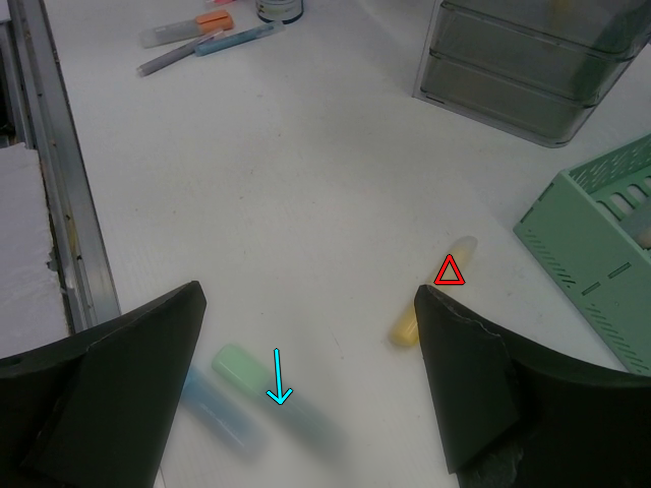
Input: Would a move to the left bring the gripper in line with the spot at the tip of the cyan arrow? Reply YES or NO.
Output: YES.
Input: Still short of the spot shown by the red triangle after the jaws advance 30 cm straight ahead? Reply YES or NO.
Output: NO.
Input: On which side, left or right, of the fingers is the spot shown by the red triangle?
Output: That's right.
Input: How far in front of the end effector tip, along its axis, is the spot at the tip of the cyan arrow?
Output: The spot at the tip of the cyan arrow: 2.0 cm.
